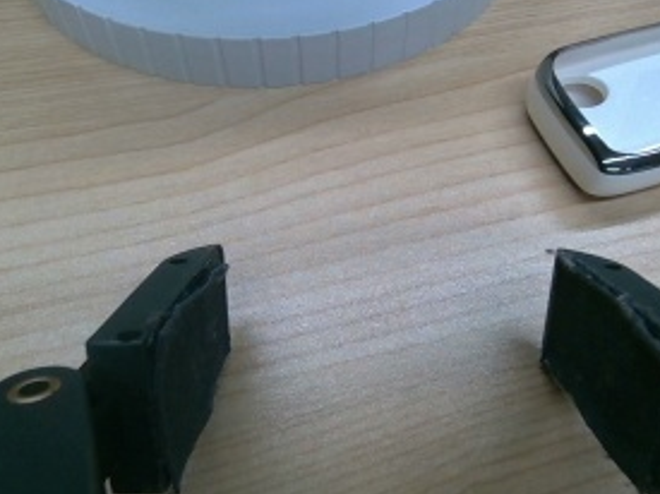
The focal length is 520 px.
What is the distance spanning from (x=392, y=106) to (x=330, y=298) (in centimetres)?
5.8

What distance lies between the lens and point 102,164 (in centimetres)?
12.9

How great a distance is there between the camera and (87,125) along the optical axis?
0.443ft

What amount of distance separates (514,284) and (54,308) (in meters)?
0.098

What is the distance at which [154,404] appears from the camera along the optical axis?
6.4cm

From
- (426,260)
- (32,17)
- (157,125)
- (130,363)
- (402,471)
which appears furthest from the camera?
(32,17)

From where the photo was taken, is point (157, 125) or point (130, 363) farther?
point (157, 125)

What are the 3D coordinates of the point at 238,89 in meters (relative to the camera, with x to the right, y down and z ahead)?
(-0.025, -0.043, 0.142)

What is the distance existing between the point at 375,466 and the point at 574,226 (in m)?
0.070

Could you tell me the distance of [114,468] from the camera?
0.219 ft

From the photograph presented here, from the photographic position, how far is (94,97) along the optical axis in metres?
0.140

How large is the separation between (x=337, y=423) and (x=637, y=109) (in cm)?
10.0

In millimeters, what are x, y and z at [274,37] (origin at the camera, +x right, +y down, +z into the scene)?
(-14, -53, 133)

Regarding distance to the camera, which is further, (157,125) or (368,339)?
(157,125)

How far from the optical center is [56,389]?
0.202 ft

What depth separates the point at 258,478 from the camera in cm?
9.2

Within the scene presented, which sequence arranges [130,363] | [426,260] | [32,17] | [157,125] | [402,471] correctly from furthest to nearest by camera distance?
[32,17] > [157,125] > [426,260] > [402,471] > [130,363]

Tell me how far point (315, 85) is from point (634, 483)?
0.378 feet

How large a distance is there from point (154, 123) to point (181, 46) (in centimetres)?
2.1

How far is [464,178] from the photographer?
0.126m

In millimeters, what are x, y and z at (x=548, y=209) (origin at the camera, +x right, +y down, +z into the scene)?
(51, -9, 121)

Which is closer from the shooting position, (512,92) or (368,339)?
(368,339)

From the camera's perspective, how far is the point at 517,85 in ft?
0.468
